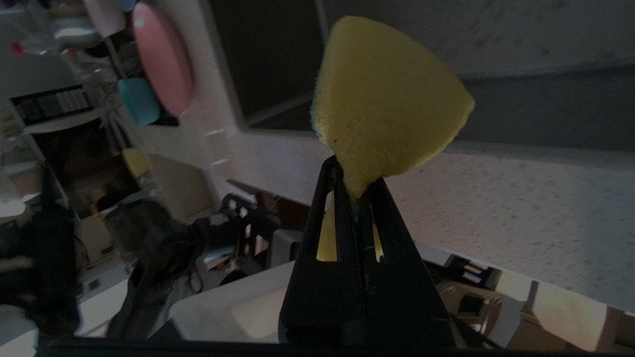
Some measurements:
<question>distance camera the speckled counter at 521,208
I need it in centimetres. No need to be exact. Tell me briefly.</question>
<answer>About 24 cm.</answer>
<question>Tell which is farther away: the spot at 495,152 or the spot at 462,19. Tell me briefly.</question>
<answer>The spot at 462,19 is deeper.</answer>
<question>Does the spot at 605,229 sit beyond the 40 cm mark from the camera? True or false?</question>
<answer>False.</answer>
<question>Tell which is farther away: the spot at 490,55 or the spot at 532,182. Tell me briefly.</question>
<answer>That's the spot at 490,55.</answer>
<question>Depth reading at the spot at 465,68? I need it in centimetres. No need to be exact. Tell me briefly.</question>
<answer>41 cm or so.</answer>
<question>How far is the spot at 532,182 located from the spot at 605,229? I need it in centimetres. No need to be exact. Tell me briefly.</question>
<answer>Around 5 cm.</answer>
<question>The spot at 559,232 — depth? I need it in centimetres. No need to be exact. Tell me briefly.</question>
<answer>22 cm, roughly.</answer>
